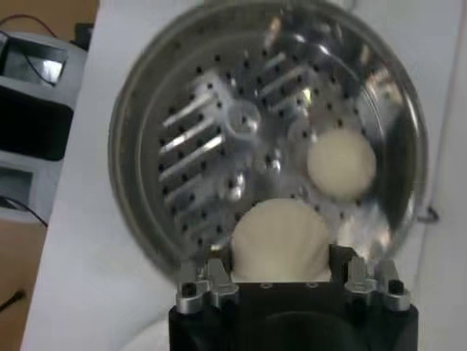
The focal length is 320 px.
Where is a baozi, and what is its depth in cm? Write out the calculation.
Position in the image: (342, 165)
Edge pixels: (318, 140), (367, 189)
Apparent span = √((367 - 318)² + (189 - 140)²) = 69 px
True span ≈ 7.1 cm
Depth = focal length × true span / apparent span = 320 × 7.1 / 69 = 32.9 cm
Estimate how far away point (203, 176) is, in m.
0.345
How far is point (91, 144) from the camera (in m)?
0.472
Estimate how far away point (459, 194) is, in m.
0.531
